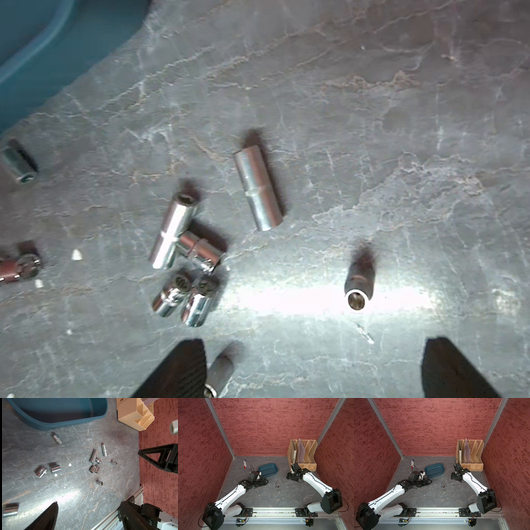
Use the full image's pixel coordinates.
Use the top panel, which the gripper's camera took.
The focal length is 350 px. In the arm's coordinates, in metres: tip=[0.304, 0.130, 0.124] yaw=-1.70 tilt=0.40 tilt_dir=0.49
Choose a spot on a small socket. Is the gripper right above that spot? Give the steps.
Small socket: at (219, 378)
Going straight down, the gripper lands at: (358, 222)
Gap right in the picture ≈ -0.091 m
Gap up in the picture ≈ -0.106 m
Picture right, in the arm's axes = (cos(yaw), sin(yaw)) = (cos(-1.70), sin(-1.70)) = (-0.129, -0.992)
Picture up, in the arm's axes = (-sin(yaw), cos(yaw)) = (0.992, -0.129)
Move = gap right × picture right + gap up × picture up = -0.091 × (-0.129, -0.992) + (-0.106) × (0.992, -0.129) = (-0.093, 0.104) m
Goal = tip + move = (0.304, 0.130) + (-0.093, 0.104) = (0.211, 0.234) m
Length of the move = √((-0.093)² + 0.104²) = 0.140 m
Lined up (within 0.02 m)? 0.140 ≥ 0.02, so no
